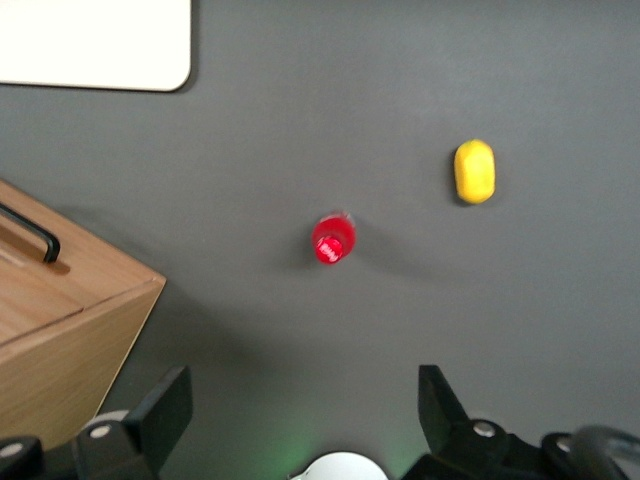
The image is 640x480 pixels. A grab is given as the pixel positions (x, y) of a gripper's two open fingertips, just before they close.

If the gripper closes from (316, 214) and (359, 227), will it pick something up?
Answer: No

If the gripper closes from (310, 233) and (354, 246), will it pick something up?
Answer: Yes

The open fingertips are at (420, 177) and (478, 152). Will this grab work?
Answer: No

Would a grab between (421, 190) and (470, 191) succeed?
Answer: No

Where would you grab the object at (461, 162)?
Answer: [[441, 174], [499, 163]]

